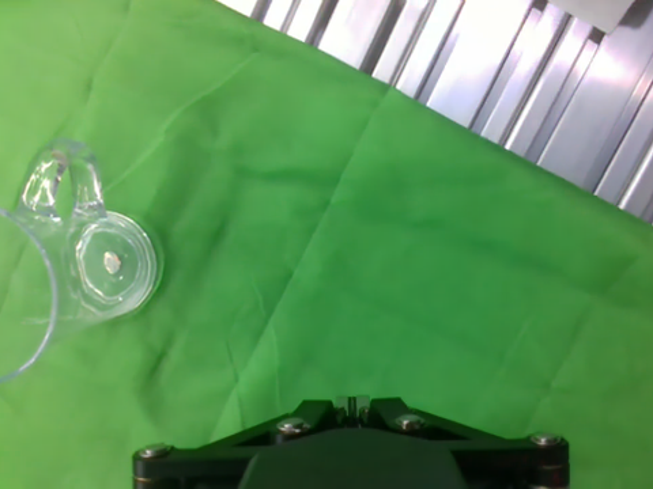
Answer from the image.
[INFO] pixel <378, 65> distance from lens: 40 centimeters.
[INFO] distance from camera to pixel <324, 53>: 40 centimeters.
[INFO] pixel <98, 188> depth estimate: 38 centimeters.
[INFO] pixel <185, 414> depth (from camera): 44 centimeters.
[INFO] distance between pixel <324, 53> and pixel <180, 98>: 10 centimeters.
